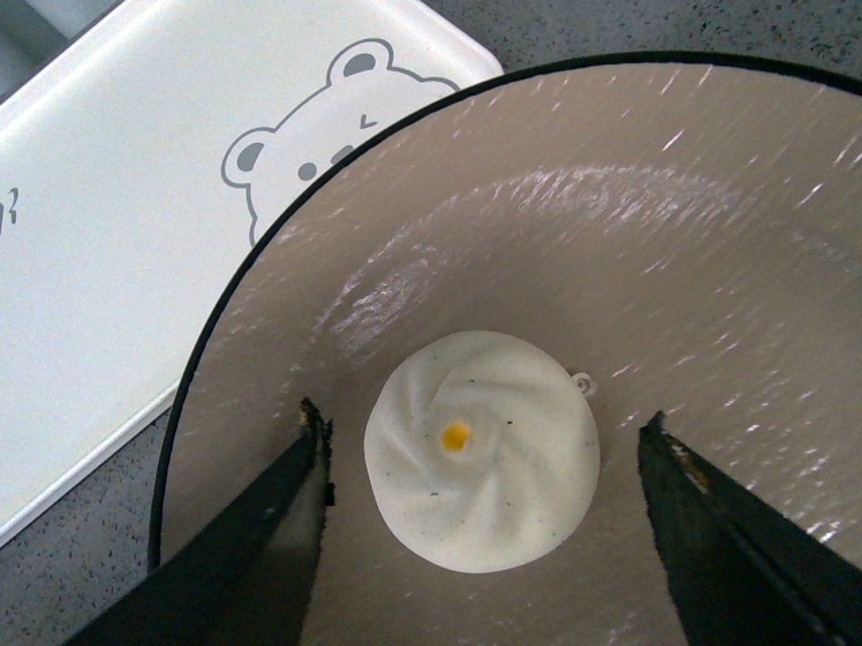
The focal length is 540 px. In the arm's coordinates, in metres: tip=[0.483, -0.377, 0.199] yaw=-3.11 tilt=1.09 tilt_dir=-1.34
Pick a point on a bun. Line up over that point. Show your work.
Bun: at (482, 452)
Spot straight below the gripper: (498, 470)
Error right in the image ≈ -0.003 m
Error up in the image ≈ 0.004 m
Image right, in the arm's axes = (cos(yaw), sin(yaw)) = (cos(-3.11), sin(-3.11)) = (-1.000, -0.032)
Image up, in the arm's axes = (-sin(yaw), cos(yaw)) = (0.032, -1.000)
Move = error right · image right + error up · image up = -0.003 · (-1.000, -0.032) + 0.004 · (0.032, -1.000) = (0.003, -0.004) m
Goal = tip + move = (0.483, -0.377) + (0.003, -0.004) = (0.486, -0.381) m
Length of the move = √(0.003² + (-0.004)²) = 0.005 m
Lined up before moving (within 0.02 m)? 0.005 < 0.02, so yes
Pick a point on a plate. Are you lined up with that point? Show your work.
Plate: at (674, 242)
Spot straight below the gripper: (498, 470)
Error right in the image ≈ 0.049 m
Error up in the image ≈ 0.062 m
Image right, in the arm's axes = (cos(yaw), sin(yaw)) = (cos(-3.11), sin(-3.11)) = (-1.000, -0.032)
Image up, in the arm's axes = (-sin(yaw), cos(yaw)) = (0.032, -1.000)
Move = error right · image right + error up · image up = 0.049 · (-1.000, -0.032) + 0.062 · (0.032, -1.000) = (-0.047, -0.064) m
Goal = tip + move = (0.483, -0.377) + (-0.047, -0.064) = (0.436, -0.441) m
Length of the move = √((-0.047)² + (-0.064)²) = 0.079 m
Lined up (within 0.02 m)? 0.079 ≥ 0.02, so no
